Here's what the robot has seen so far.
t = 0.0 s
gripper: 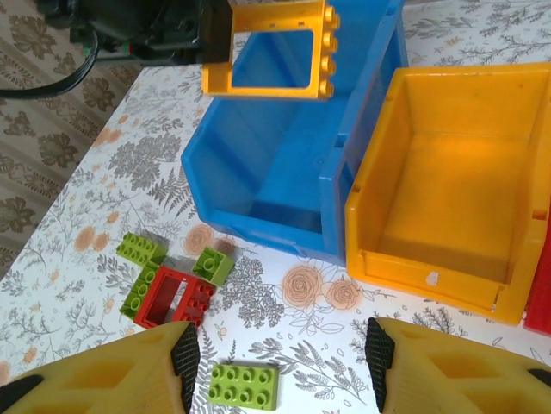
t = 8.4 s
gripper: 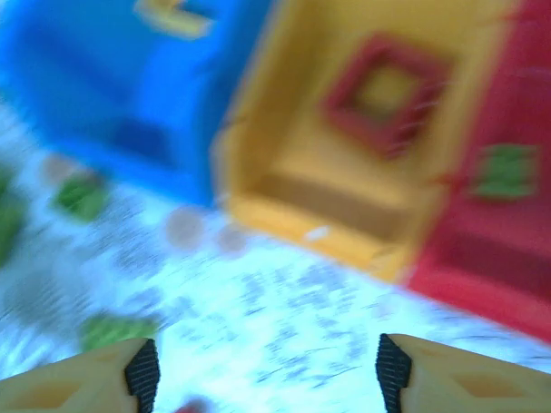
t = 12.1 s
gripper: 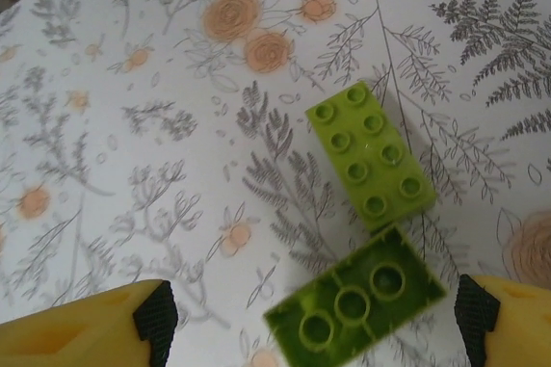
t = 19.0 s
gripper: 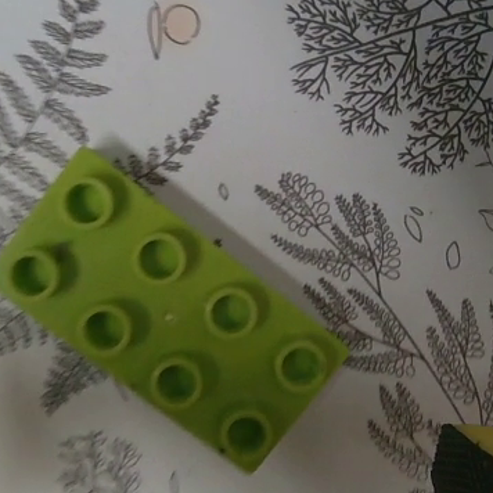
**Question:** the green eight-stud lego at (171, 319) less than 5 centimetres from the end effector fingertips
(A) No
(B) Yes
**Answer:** B

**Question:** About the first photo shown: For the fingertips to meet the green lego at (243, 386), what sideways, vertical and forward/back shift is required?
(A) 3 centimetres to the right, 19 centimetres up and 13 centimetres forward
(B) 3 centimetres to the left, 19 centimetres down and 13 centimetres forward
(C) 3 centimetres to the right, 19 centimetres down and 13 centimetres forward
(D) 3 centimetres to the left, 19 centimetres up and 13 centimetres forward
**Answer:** B

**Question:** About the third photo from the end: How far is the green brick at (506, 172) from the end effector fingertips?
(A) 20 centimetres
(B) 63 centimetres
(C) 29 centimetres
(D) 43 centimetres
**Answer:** A

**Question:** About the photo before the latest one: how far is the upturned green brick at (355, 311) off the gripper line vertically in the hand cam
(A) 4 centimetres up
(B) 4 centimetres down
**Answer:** B

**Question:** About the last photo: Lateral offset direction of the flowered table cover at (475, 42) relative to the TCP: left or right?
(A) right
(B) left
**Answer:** A

